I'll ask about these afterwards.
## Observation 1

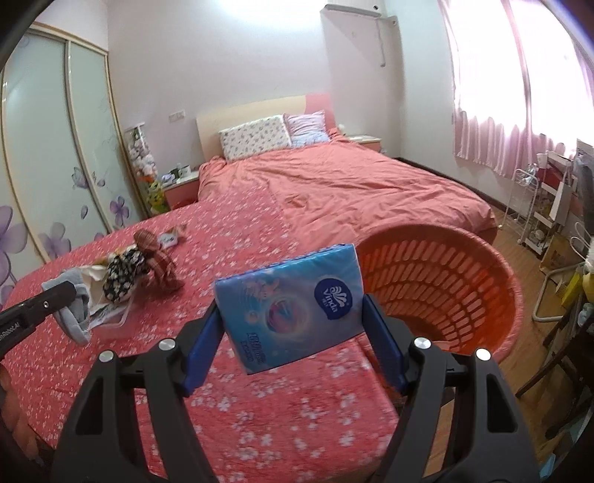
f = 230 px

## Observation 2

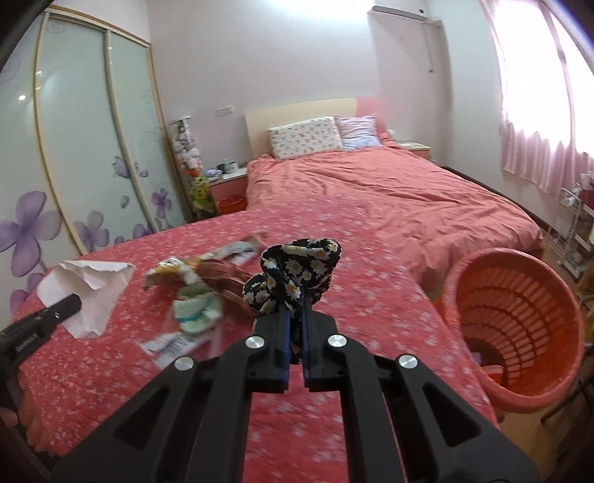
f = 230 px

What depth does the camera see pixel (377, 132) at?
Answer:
218.5cm from the camera.
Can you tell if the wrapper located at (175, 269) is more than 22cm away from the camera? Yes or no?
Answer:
Yes.
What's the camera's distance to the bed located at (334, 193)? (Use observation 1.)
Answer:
The bed located at (334, 193) sits about 111.8cm away.
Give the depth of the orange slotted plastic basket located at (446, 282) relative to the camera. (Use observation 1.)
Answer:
About 36.4cm from the camera.
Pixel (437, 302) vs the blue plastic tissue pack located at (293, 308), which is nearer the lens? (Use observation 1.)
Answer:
Going with the blue plastic tissue pack located at (293, 308).
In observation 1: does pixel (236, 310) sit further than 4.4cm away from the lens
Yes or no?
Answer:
Yes.
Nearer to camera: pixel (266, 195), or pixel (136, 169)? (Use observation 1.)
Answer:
Pixel (266, 195), it seems.
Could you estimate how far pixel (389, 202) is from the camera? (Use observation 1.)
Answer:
I'd estimate 94.1cm.
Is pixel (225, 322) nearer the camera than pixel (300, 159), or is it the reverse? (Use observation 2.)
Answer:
That's pixel (225, 322).
